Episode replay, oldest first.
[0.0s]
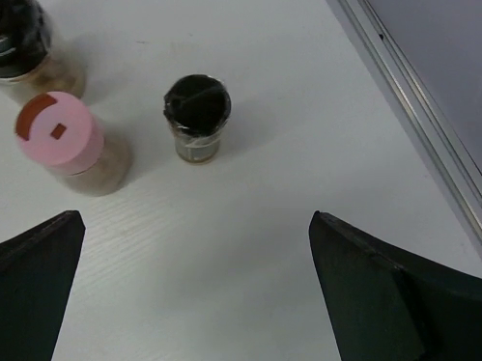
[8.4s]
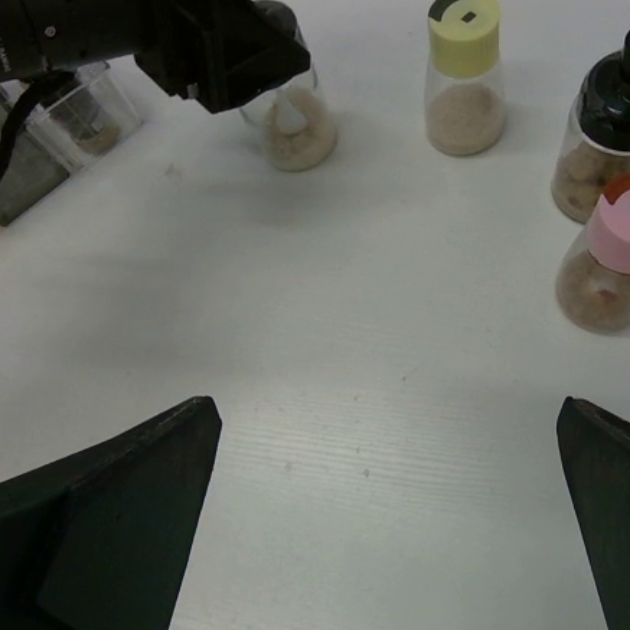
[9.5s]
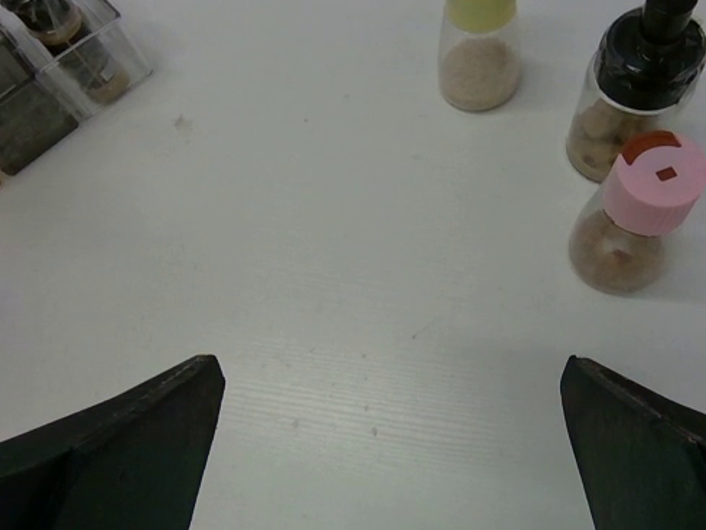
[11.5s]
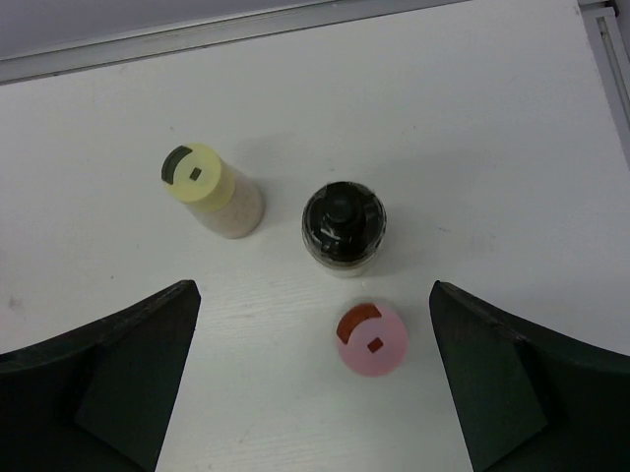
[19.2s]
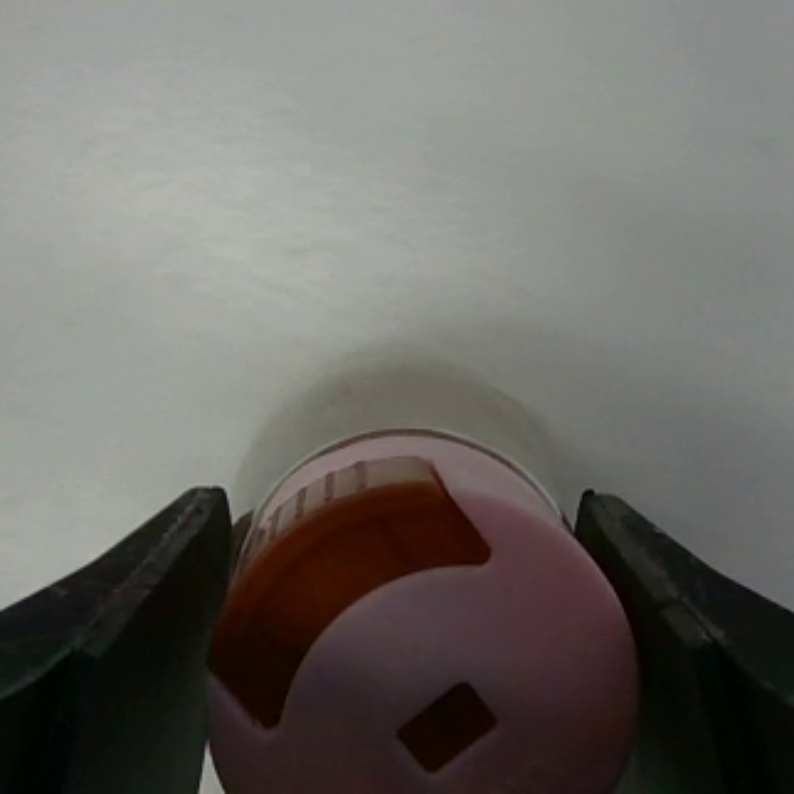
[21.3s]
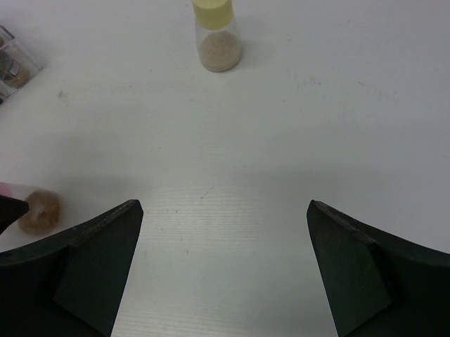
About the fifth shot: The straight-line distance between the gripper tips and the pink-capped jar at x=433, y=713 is 47 mm.
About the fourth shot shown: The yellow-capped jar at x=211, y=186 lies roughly 160 mm from the fingertips.
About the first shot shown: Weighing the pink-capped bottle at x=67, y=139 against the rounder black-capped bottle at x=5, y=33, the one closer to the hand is the pink-capped bottle.
